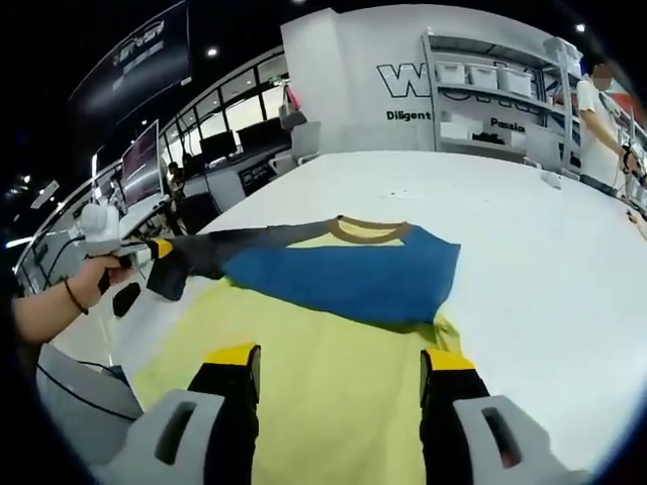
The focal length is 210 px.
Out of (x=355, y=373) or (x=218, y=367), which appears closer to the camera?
(x=218, y=367)

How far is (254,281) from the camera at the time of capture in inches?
11.07

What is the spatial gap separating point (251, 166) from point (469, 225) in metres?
2.173

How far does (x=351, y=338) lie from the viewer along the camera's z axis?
0.639 ft

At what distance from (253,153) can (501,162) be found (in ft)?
8.151

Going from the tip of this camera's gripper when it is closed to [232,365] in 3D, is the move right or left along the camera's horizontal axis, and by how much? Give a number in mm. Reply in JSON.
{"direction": "left", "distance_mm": 59}

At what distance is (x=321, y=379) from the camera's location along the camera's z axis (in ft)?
0.538

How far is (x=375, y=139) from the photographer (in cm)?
101.9

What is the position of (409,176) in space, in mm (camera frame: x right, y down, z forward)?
(211, -219, 560)

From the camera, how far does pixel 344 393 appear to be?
15.0 cm

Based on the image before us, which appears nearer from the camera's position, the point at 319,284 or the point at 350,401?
the point at 350,401

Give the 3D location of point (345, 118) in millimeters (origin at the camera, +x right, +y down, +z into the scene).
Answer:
(104, -1536, 2101)

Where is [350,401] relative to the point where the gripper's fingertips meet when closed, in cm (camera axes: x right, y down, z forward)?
(0.0, 6.6, 1.6)

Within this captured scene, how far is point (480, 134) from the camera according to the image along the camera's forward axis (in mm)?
1485

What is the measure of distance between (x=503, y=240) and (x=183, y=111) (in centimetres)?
598.4

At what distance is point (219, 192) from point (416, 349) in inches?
95.72

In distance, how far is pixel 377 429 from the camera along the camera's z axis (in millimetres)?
119

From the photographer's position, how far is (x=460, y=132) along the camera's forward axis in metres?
1.484

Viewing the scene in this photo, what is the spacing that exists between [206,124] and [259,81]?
1690 millimetres

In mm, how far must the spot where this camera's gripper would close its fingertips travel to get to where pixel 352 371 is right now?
62

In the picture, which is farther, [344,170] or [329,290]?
[344,170]

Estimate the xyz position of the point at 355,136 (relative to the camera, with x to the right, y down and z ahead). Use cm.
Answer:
(10.5, -63.4, 104.4)

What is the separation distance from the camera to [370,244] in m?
0.316

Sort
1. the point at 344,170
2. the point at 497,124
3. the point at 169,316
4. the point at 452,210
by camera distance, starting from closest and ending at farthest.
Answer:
1. the point at 169,316
2. the point at 452,210
3. the point at 344,170
4. the point at 497,124

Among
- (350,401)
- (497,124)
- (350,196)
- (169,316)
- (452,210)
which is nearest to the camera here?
(350,401)

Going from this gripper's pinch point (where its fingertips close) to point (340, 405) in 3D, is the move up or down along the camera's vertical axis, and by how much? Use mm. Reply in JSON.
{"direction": "down", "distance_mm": 69}

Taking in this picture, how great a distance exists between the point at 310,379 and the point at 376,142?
1135mm
